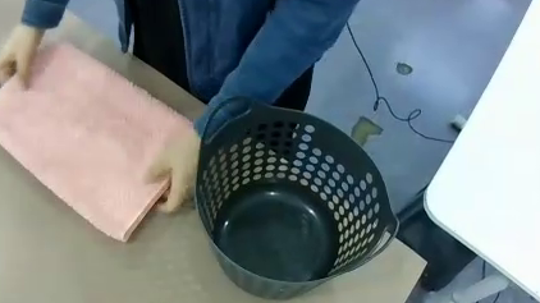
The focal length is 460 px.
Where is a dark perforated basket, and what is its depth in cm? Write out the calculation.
Location: (292, 197)
Endpoints: (244, 99), (327, 279)
Apparent size = √((327 − 244)² + (279 − 99)²) = 198 px
Real size ≈ 31.5 cm
Depth = focal length × real size / apparent size = 460 × 31.5 / 198 = 73.2 cm
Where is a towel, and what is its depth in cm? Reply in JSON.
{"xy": [83, 129], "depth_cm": 75.6}
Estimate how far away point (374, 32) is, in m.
2.260
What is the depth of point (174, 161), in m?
0.704
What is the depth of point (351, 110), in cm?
201.8
